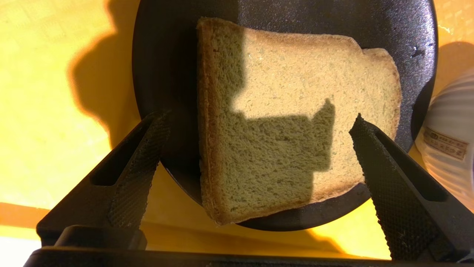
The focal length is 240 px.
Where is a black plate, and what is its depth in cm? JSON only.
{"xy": [390, 24], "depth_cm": 15.8}
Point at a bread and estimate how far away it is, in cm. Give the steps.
Location: (289, 84)
Edge pixels: (298, 33), (300, 206)
Size in the image = √((300 - 298)² + (206 - 33)²) = 173 px
Real size ≈ 10.4 cm
Distance = focal length × real size / size in the image = 240 × 10.4 / 173 = 14.4 cm
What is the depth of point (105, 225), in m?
0.07
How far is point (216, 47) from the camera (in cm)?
12.0
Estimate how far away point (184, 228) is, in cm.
14.5
